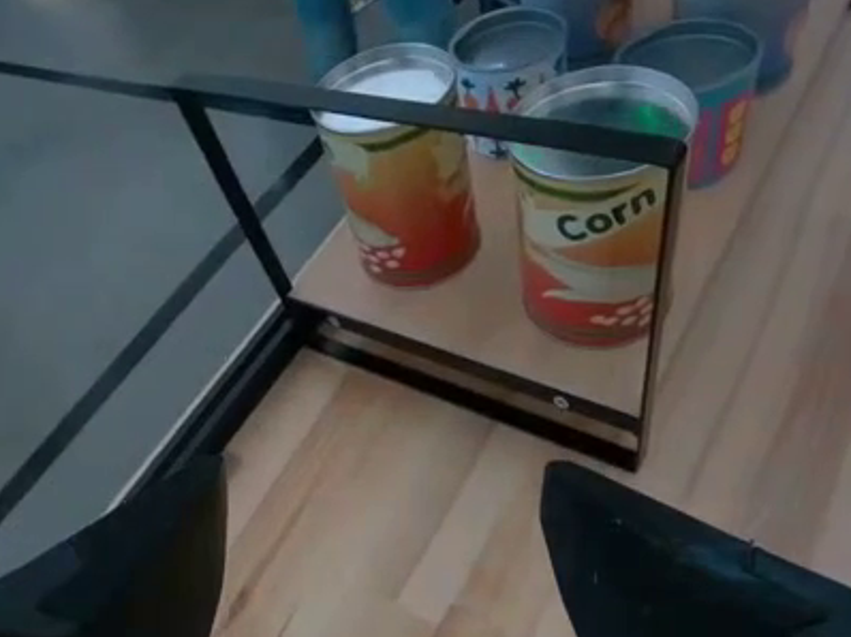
[INFO] the corn can at x=593, y=229 lateral offset: 8.6 centimeters right
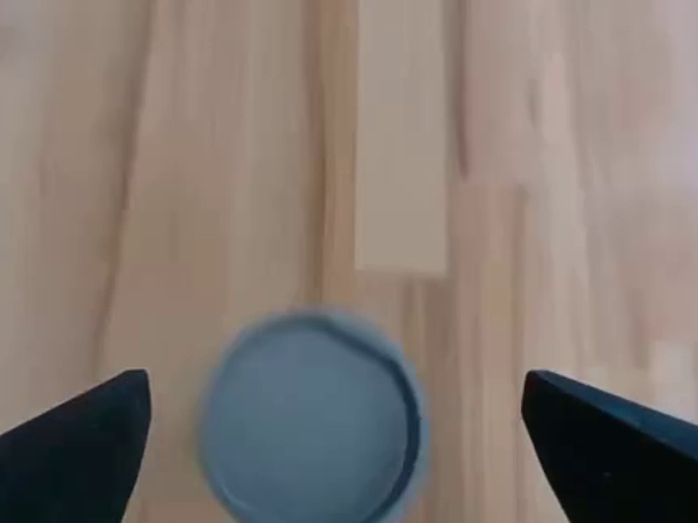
[INFO] the round lid at x=313, y=428 lateral offset: 0.5 centimeters left
